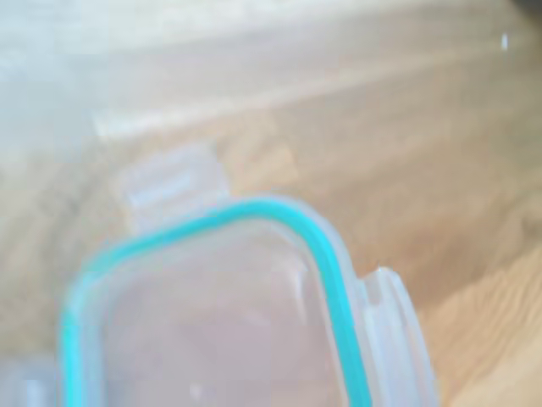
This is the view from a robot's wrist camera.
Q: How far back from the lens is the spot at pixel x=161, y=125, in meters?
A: 0.290
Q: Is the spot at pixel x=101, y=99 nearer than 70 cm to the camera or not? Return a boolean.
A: True
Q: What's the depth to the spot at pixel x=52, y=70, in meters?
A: 0.272
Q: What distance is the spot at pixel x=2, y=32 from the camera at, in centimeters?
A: 26.6
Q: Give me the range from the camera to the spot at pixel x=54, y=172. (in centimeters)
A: 25.7
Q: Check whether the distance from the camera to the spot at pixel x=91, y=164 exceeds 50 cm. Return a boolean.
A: False
